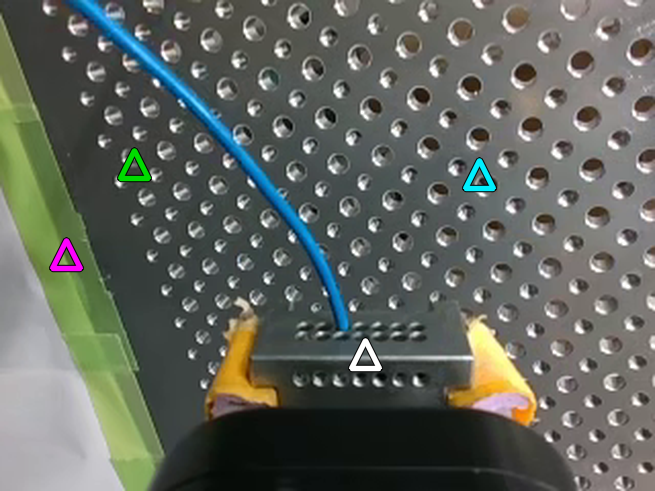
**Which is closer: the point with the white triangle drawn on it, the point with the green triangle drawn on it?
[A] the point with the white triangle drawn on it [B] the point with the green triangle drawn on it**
[A] the point with the white triangle drawn on it

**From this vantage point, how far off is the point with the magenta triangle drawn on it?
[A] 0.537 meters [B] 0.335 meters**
[B] 0.335 meters

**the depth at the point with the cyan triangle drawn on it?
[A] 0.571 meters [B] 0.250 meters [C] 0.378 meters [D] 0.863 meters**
[B] 0.250 meters

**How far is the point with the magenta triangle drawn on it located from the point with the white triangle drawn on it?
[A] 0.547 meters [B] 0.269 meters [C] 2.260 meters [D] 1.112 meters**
[B] 0.269 meters

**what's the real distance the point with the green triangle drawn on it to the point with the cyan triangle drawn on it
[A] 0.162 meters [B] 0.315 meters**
[A] 0.162 meters

